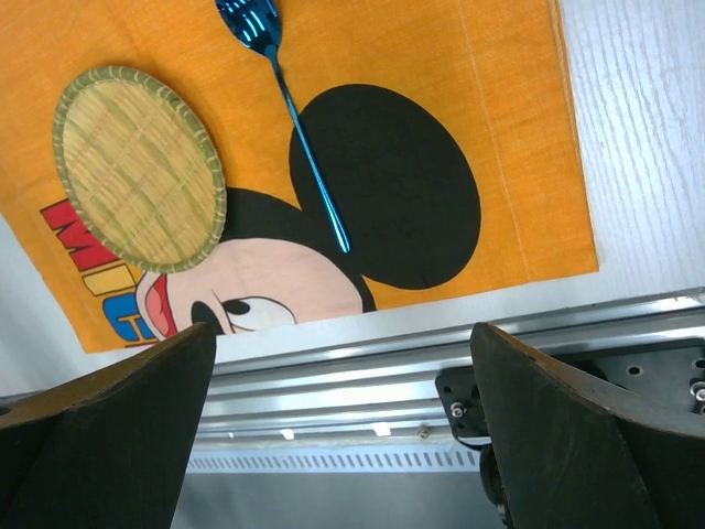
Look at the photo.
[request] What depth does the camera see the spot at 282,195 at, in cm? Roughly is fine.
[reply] 35
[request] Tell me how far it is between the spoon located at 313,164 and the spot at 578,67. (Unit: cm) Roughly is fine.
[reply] 19
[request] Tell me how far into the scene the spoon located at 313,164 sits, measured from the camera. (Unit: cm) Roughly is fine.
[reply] 33
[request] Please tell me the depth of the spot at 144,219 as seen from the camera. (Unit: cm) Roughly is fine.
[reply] 40
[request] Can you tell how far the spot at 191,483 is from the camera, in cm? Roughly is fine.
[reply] 59
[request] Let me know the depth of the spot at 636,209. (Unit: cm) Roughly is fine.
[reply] 28
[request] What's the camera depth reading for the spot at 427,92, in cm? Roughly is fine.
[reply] 28
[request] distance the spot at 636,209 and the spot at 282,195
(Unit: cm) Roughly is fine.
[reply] 25
